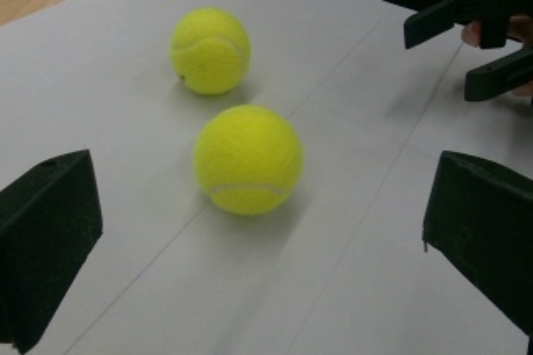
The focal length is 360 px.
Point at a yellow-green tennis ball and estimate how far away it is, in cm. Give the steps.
Pixel: (210, 43)
Edge pixels: (170, 51), (249, 51)
Size in the image = 249 - 170 = 79 px
Physical size ≈ 6.1 cm
Distance = focal length × physical size / size in the image = 360 × 6.1 / 79 = 27.8 cm
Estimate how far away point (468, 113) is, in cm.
32.4
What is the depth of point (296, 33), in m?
0.392
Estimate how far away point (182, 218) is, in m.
0.231
